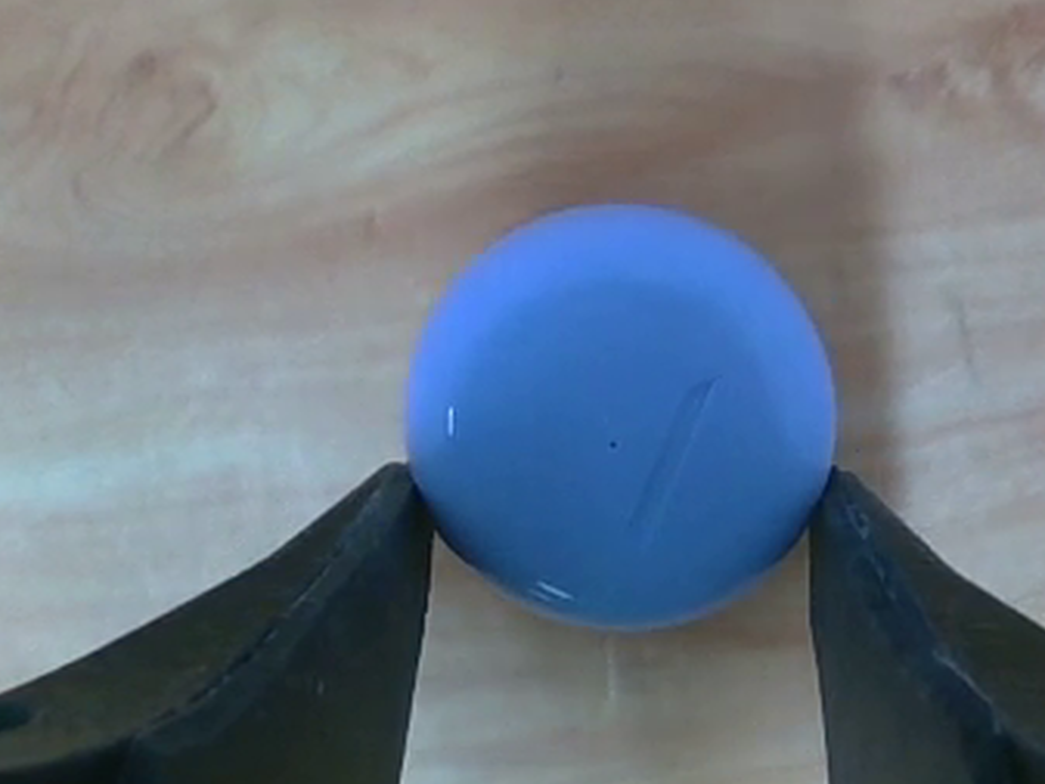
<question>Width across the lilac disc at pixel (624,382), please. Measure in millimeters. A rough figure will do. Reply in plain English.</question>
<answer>46 mm, roughly.</answer>
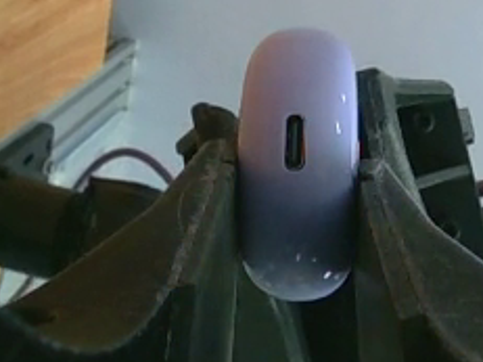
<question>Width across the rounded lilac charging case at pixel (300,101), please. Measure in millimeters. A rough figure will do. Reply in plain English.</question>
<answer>19 mm, roughly.</answer>
